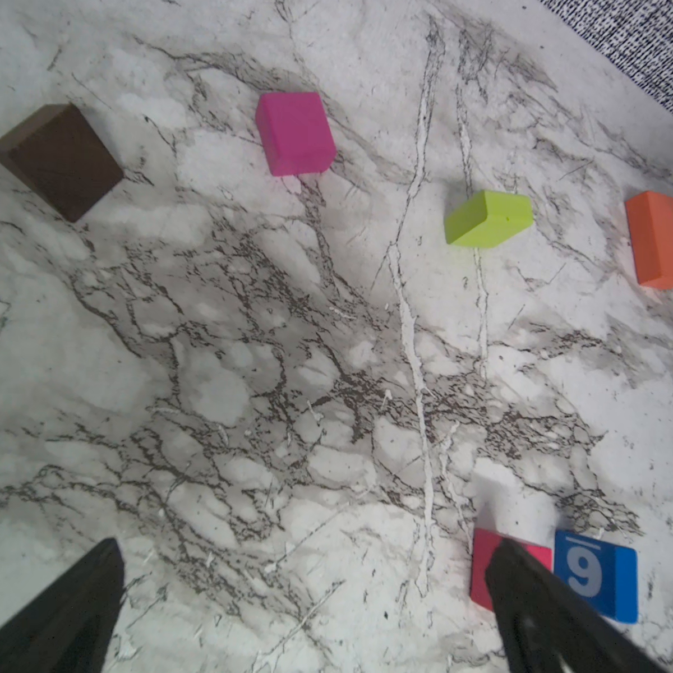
Prompt: My fingers need to get to the blue block at (594, 566). Left or right, up or down, forward or back, by how much each?
Response: 138 millimetres to the right, 79 millimetres down and 52 millimetres forward to get there.

Prompt: Which of these is nearer to the robot's fingertips: the magenta cube or the orange brick at (650, 208)?
Response: The magenta cube sits closer.

Prompt: Am I, at my fingertips, closer than 200 millimetres to the brown block at (52, 150)?
Response: yes

